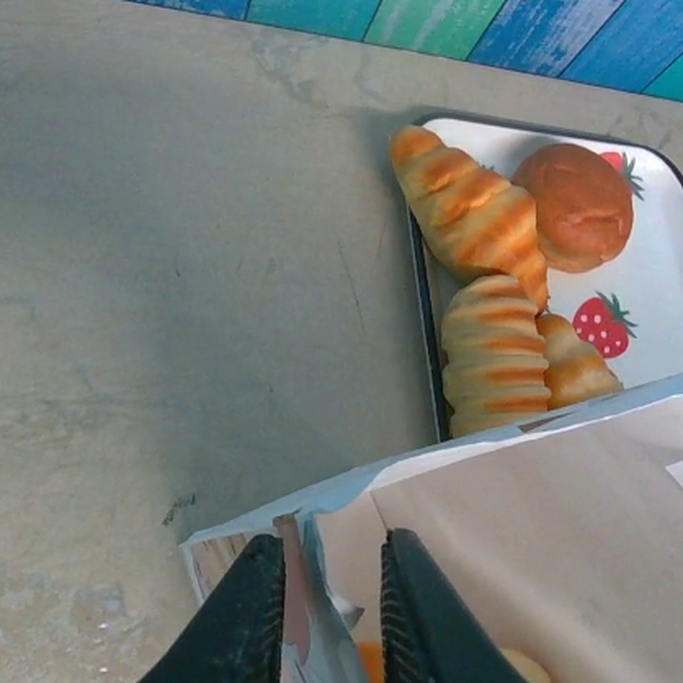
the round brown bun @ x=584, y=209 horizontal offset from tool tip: 7 inches to the right
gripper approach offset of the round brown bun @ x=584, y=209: 14 inches
